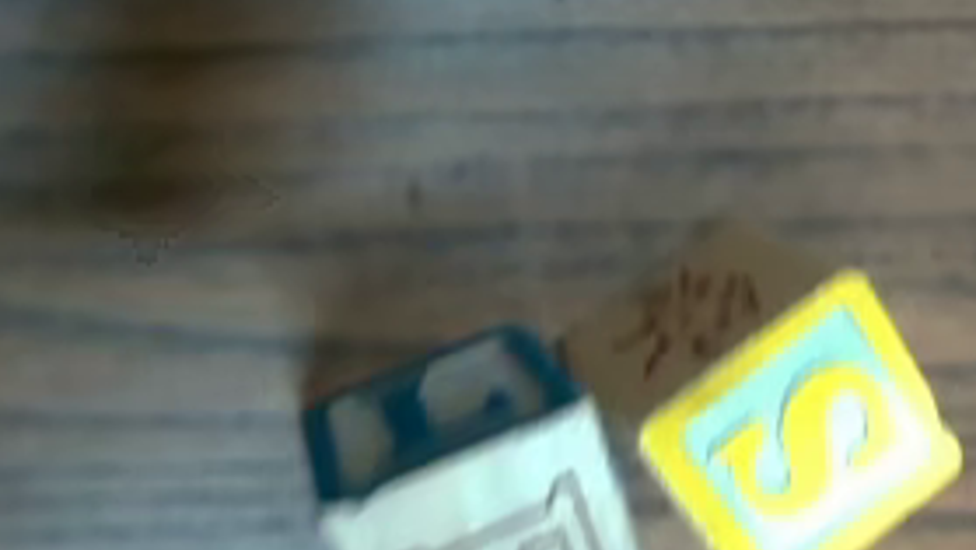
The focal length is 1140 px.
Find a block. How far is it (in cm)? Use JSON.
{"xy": [743, 362], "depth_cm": 11.8}
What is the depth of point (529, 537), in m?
0.117
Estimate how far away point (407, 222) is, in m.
0.137
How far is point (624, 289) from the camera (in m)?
0.145
